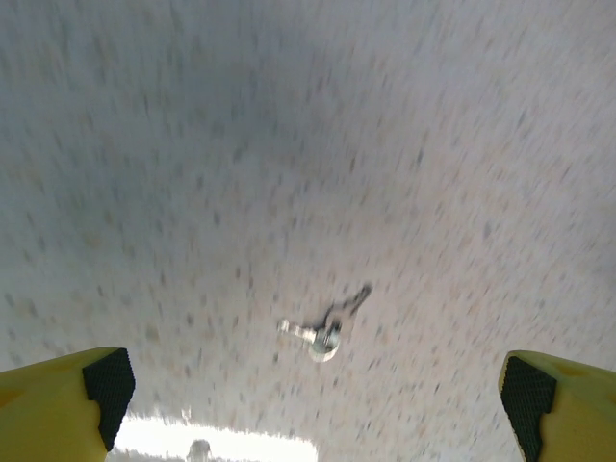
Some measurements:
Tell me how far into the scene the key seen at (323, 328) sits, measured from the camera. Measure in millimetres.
171 mm
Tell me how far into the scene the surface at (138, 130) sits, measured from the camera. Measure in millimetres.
135 mm
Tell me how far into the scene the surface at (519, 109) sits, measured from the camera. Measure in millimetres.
224 mm
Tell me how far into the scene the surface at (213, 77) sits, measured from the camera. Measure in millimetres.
146 mm
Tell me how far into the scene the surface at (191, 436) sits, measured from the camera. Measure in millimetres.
147 mm
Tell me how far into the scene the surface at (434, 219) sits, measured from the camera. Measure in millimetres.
198 mm
